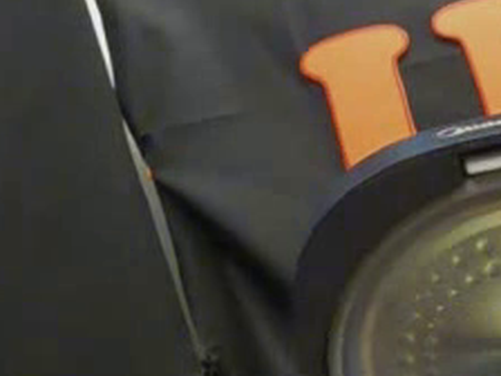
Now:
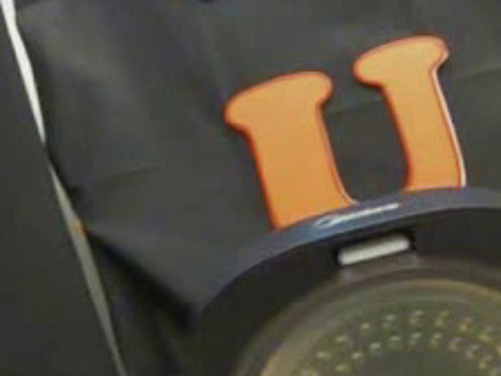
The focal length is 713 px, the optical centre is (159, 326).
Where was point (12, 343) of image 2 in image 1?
[78, 294]
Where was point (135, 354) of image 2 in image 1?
[203, 305]
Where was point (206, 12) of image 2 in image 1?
out of view
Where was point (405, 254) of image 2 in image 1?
out of view
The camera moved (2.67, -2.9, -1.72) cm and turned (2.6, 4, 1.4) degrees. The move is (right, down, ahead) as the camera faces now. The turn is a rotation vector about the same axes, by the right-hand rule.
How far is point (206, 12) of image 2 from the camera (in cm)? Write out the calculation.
In image 1: out of view, so can't triangulate
Depth ≈ 91.8 cm
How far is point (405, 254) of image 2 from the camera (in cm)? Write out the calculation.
In image 1: out of view, so can't triangulate
Depth ≈ 27.8 cm
